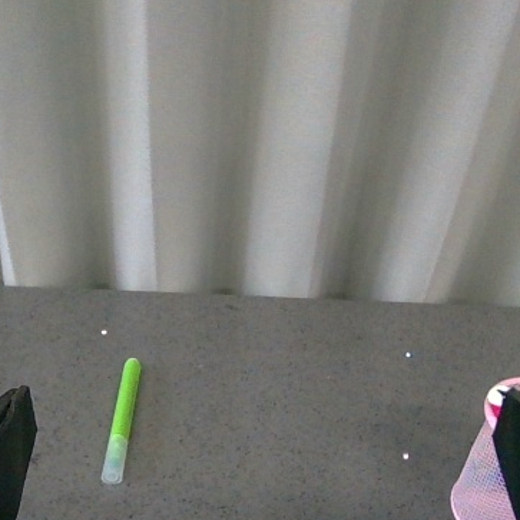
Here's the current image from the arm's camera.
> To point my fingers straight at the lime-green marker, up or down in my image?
down
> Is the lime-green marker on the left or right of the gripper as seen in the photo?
left
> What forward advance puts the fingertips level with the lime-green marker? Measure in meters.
0.234
